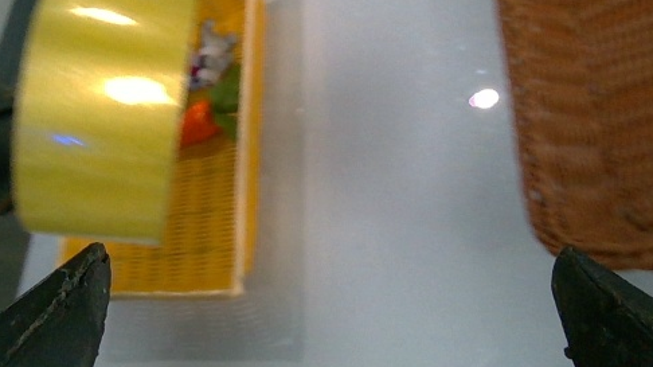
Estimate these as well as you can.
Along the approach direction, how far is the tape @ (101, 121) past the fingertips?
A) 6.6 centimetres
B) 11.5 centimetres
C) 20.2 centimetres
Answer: A) 6.6 centimetres
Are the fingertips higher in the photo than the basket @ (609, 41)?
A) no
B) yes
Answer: A) no
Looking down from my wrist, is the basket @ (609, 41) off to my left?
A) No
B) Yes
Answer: A) No
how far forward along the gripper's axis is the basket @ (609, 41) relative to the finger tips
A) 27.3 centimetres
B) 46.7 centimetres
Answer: A) 27.3 centimetres
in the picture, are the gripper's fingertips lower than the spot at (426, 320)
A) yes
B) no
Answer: B) no
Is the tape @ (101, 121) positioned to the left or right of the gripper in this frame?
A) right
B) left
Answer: B) left
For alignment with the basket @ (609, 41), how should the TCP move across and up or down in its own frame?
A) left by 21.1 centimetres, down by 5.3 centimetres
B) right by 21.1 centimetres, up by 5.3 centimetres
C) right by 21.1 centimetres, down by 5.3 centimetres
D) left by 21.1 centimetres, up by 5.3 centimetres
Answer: C) right by 21.1 centimetres, down by 5.3 centimetres
